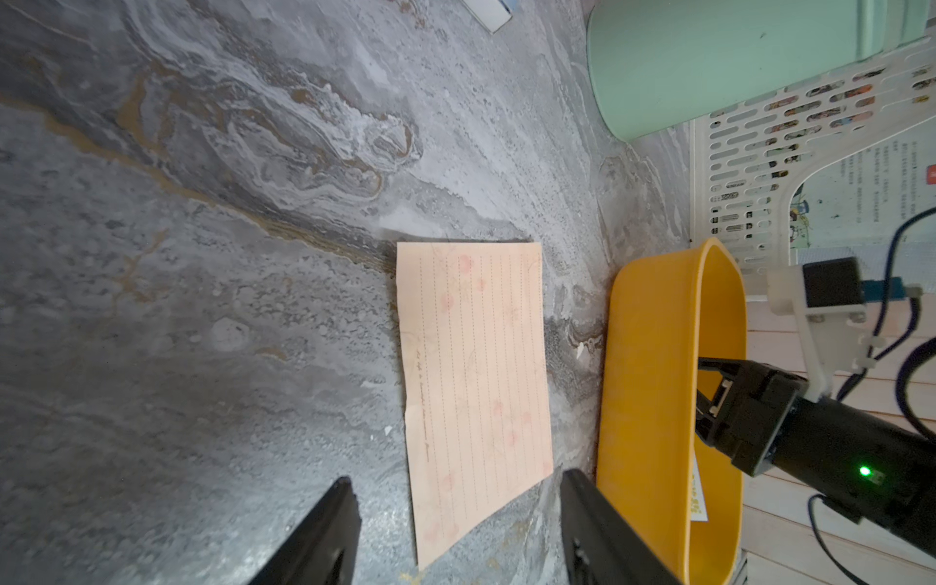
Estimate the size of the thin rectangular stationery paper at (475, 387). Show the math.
True size ~ 13.2 cm
Edge pixels: (467, 243), (483, 519)
Apparent size = sqrt((483 - 467)**2 + (519 - 243)**2) = 276 px
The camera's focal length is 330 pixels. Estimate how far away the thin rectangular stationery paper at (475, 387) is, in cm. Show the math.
Distance from the camera = focal length * true size / apparent size = 330 * 13.2 / 276 = 15.8 cm
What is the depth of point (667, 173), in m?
0.35
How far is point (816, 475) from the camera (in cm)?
20.6
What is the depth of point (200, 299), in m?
0.10
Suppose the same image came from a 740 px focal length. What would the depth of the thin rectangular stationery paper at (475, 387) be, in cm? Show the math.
Distance from the camera = focal length * true size / apparent size = 740 * 13.2 / 276 = 35.4 cm
